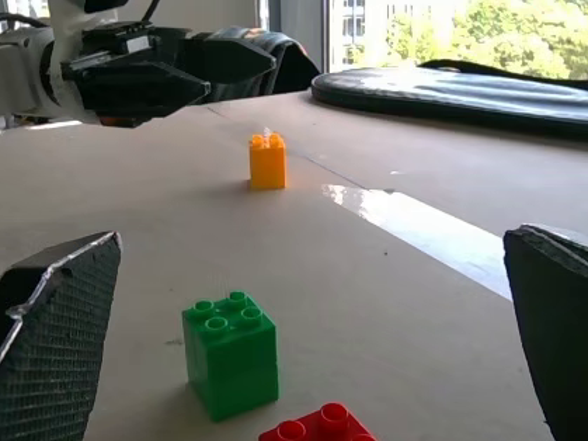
> How far back from the lens is pixel (x=444, y=399)?
0.242 meters
> the camera and pixel (x=141, y=82) more than 0.1 meters apart? (Y/N)
Y
> Find which of pixel (x=41, y=113) and pixel (x=345, y=427) lies farther from the camera.
pixel (x=41, y=113)
> Along the viewing direction, how far away is pixel (x=76, y=79)?
0.296 meters
> For this image, is the camera closer to pixel (x=525, y=176) or not, when compared with pixel (x=111, y=16)? (Y/N)
N
